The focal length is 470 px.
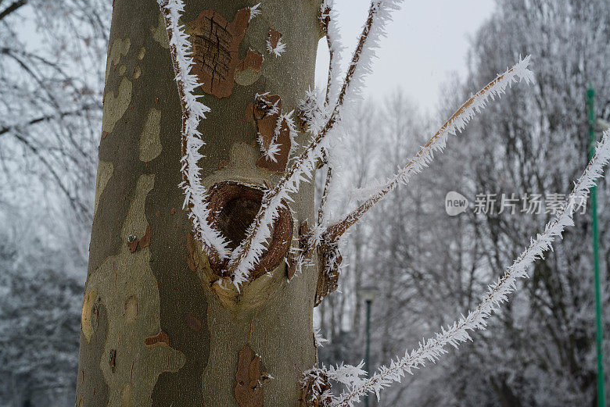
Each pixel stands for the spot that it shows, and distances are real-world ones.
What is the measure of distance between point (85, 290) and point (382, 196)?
0.37m

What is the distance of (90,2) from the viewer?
313 centimetres

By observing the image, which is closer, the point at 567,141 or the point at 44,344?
the point at 567,141

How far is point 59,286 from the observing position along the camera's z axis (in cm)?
1035

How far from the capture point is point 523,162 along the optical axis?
6.66 meters

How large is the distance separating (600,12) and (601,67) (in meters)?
0.56

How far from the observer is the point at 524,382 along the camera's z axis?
765 centimetres

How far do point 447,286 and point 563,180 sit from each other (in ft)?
9.38

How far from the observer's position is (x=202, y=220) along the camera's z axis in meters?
0.43

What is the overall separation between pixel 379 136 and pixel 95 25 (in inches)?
282

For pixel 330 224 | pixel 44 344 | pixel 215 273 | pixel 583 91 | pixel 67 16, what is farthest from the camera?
pixel 44 344

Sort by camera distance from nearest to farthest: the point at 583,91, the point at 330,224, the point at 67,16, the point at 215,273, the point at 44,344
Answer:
the point at 215,273, the point at 330,224, the point at 67,16, the point at 583,91, the point at 44,344

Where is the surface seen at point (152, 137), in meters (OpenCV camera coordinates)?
(-0.17, -0.07, 0.51)

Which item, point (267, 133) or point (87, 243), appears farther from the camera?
point (87, 243)

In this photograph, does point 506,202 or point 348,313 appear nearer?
point 506,202

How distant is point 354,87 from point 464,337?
30 centimetres

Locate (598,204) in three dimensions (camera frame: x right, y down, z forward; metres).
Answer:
(3.56, 0.01, 5.70)

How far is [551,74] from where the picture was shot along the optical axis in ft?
18.6

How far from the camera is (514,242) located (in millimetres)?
6504

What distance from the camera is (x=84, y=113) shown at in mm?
3348

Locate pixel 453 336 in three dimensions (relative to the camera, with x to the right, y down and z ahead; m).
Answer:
(0.17, 0.15, 0.53)

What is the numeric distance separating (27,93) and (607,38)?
5339mm

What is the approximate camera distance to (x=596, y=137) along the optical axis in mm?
4503
